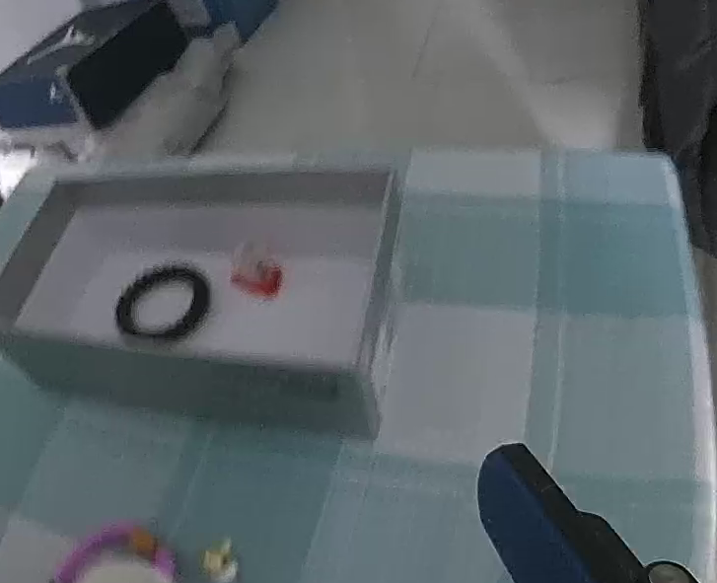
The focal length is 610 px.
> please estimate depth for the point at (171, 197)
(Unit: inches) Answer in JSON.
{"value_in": 11.6}
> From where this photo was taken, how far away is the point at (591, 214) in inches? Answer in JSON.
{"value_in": 11.9}
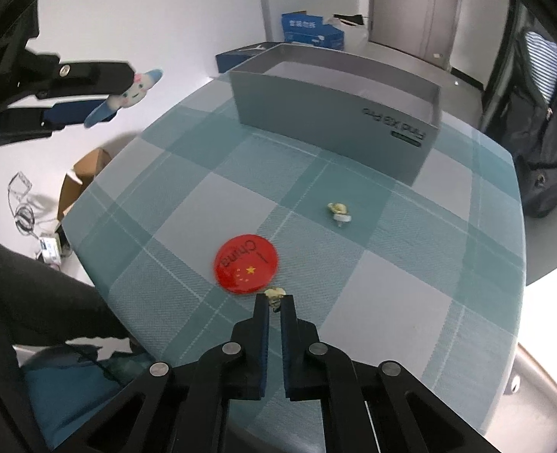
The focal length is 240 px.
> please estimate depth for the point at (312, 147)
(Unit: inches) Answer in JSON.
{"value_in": 8.1}
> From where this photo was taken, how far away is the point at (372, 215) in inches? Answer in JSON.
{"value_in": 6.5}
